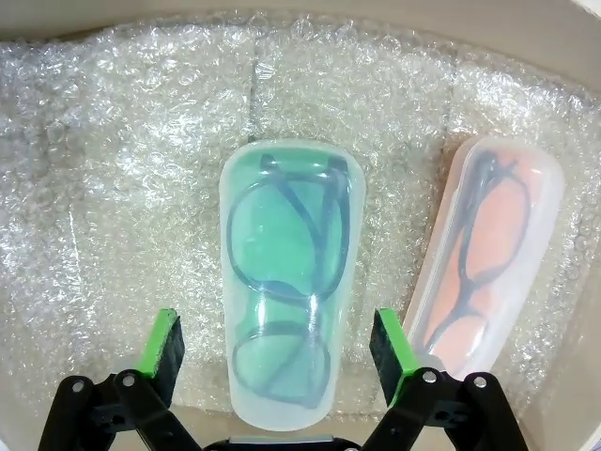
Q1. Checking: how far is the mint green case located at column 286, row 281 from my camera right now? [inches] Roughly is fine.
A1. approximately 6 in

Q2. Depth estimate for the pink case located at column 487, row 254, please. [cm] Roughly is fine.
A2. approximately 15 cm

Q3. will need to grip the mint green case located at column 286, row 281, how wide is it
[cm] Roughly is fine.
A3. approximately 6 cm

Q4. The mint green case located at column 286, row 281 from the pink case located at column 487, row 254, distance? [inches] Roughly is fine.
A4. approximately 4 in

